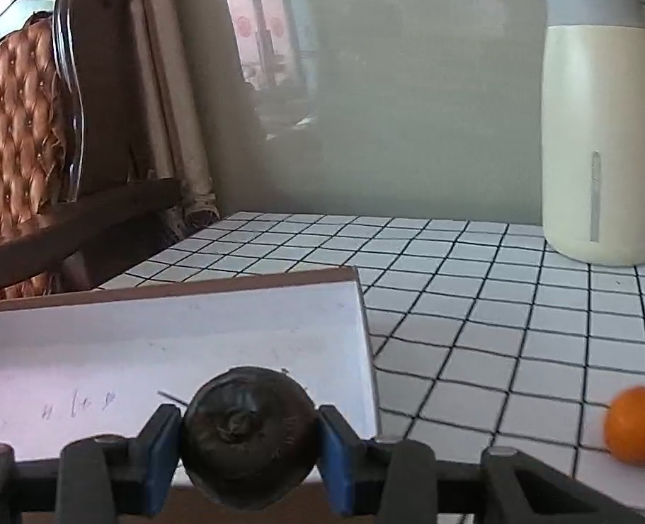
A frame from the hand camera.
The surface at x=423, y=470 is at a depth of 8 centimeters.
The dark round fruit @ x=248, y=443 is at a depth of 12 centimeters.
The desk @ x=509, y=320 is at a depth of 38 centimeters.
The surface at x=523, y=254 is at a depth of 49 centimeters.
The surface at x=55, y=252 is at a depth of 55 centimeters.
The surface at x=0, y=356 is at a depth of 39 centimeters.
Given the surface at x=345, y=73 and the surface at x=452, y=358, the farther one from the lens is the surface at x=345, y=73.
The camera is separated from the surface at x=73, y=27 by 60 centimeters.
